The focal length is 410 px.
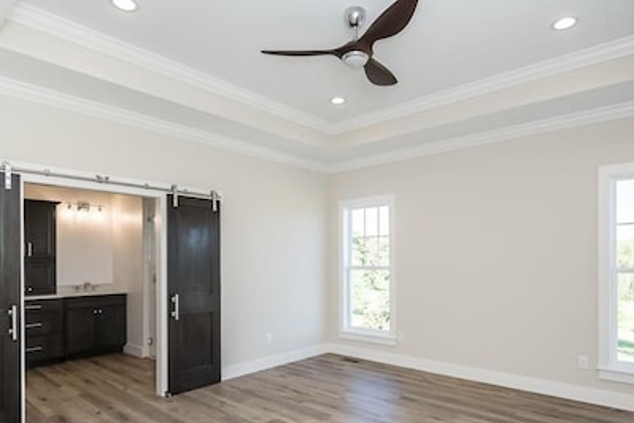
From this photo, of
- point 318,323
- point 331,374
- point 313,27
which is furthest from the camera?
point 318,323

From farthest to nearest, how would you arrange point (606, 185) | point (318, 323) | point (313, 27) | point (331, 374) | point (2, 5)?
point (318, 323) > point (331, 374) > point (606, 185) > point (313, 27) > point (2, 5)

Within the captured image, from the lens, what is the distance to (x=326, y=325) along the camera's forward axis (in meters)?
6.19

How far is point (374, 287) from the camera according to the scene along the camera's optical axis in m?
5.87

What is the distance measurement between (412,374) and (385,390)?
75cm

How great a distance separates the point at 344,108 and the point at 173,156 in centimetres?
197

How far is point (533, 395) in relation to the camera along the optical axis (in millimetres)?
4082

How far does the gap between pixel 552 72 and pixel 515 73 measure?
301 mm

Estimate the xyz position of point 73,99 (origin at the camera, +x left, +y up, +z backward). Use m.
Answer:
(2.15, 0.97, -3.87)

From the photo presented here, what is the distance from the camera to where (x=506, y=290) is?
4525mm

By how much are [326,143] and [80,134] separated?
279cm

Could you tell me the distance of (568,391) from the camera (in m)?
3.96

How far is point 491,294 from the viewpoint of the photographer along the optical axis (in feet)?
15.2

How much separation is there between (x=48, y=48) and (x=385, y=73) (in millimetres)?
2486

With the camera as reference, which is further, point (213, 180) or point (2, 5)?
point (213, 180)

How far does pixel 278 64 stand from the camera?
12.5 feet

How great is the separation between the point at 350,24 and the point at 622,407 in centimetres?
418

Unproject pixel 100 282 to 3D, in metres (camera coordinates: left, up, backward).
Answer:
(3.38, -1.15, -6.51)

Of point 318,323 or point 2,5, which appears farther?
point 318,323

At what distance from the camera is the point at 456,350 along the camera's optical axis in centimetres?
482

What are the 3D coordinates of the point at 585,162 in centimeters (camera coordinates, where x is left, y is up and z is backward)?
(-273, 47, -416)

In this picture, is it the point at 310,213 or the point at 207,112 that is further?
the point at 310,213

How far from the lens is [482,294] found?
15.4ft
